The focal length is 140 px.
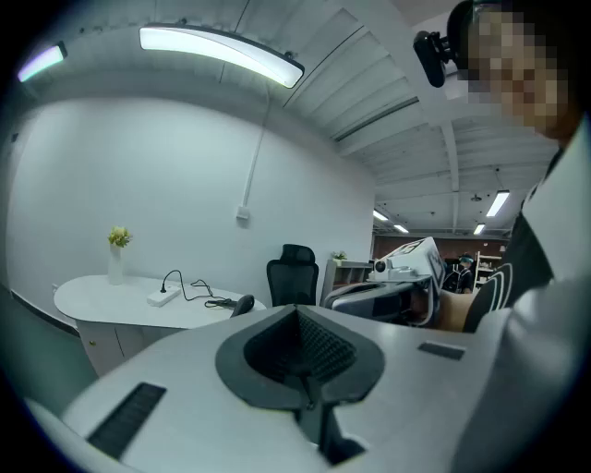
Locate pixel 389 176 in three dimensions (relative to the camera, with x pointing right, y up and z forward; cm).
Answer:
(169.4, 108.1, 215.9)

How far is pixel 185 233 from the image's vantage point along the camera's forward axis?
0.850 m

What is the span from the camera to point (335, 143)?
1613 millimetres

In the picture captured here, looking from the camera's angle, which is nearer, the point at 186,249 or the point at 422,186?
the point at 186,249

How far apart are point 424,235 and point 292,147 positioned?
5.334 m

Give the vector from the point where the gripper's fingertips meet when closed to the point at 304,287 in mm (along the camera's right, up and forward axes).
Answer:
(63, -401, 1070)

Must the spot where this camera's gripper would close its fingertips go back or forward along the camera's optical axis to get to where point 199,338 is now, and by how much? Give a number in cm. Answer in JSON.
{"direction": "back", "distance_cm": 5.5}

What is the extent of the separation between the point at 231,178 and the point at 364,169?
1947mm

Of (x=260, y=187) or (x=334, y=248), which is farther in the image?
(x=334, y=248)

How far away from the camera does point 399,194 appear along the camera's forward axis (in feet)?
8.550

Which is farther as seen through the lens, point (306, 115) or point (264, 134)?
point (306, 115)

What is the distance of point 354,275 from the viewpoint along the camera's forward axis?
162.3cm

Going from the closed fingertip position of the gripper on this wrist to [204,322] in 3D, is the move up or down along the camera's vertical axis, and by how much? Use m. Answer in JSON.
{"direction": "down", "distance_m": 0.330}

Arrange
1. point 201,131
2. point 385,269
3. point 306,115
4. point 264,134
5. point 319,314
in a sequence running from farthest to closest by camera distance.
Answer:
point 306,115, point 264,134, point 201,131, point 385,269, point 319,314

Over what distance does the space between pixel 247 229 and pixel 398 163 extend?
237.7 cm

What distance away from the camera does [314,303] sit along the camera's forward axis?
1.196 metres

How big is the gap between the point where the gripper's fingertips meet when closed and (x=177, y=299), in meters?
0.868

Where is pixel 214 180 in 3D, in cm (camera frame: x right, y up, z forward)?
(-62.6, 42.8, 94.3)

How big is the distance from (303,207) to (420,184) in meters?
2.487

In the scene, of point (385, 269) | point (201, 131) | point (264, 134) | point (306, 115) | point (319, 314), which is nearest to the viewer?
point (319, 314)

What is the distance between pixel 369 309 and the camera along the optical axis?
0.398 feet

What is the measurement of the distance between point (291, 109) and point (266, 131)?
493 millimetres

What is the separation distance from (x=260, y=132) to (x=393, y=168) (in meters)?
2.110

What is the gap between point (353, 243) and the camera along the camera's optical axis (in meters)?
1.802

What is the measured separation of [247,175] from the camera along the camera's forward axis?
1071 mm

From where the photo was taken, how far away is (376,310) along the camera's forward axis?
12.2 cm

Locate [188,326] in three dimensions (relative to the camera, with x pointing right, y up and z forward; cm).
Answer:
(-44.3, -37.4, 43.1)
